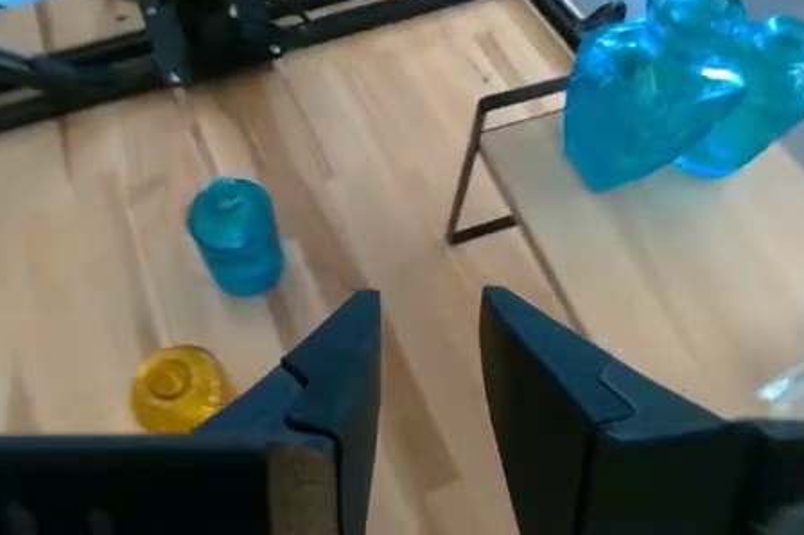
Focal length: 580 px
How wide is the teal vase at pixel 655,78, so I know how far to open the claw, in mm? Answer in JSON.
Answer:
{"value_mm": 80}
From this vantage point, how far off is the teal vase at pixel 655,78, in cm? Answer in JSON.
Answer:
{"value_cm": 29.2}
